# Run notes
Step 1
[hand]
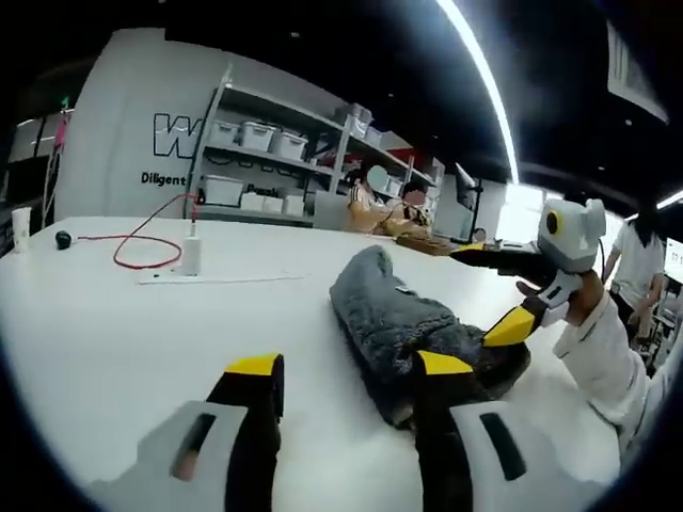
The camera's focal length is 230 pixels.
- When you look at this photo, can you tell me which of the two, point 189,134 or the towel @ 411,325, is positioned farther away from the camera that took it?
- point 189,134
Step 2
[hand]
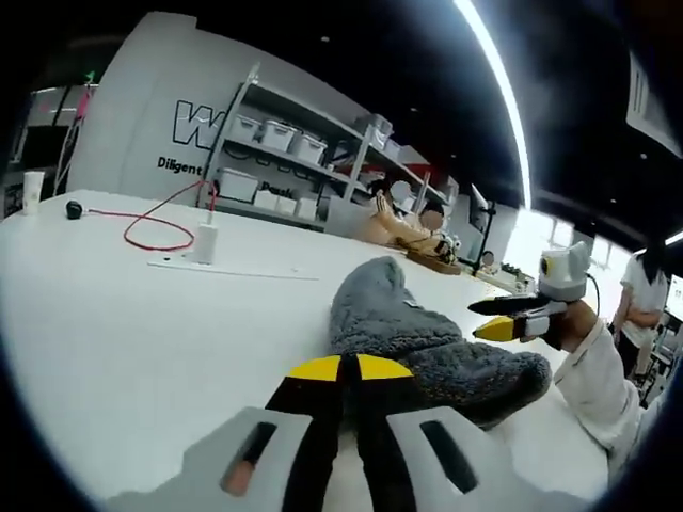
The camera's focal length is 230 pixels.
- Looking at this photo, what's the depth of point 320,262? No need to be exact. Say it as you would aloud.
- five hundred thirty-two millimetres
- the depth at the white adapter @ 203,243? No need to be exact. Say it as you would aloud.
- two hundred seventy-nine millimetres
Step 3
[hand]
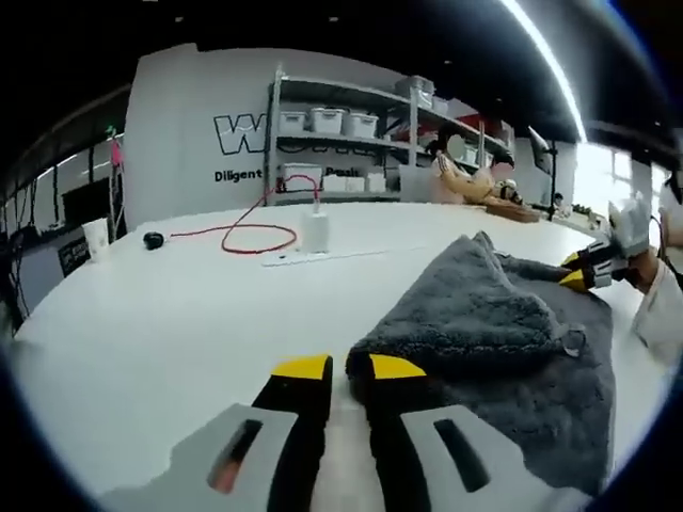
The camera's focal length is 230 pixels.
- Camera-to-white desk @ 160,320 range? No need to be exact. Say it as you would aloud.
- one hundred fifty-three millimetres
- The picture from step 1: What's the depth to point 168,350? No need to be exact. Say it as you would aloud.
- one hundred thirty-two millimetres
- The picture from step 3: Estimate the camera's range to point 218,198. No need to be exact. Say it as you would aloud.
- two thousand eighty-eight millimetres
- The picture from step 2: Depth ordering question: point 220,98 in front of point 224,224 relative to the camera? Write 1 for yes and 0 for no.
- 0
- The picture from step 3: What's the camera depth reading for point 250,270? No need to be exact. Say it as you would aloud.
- two hundred seventy-six millimetres
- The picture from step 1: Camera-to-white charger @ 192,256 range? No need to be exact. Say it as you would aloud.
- two hundred seventy-five millimetres
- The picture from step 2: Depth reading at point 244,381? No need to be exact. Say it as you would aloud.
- one hundred twenty-eight millimetres
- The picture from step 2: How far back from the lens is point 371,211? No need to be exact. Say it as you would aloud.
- one thousand four hundred eighty-three millimetres
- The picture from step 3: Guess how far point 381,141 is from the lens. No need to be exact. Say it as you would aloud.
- two thousand eighty-two millimetres
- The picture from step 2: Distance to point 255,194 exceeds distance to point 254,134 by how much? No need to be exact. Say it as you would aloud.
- two hundred ninety-two millimetres
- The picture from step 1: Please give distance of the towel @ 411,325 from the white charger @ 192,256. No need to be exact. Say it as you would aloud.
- three hundred one millimetres
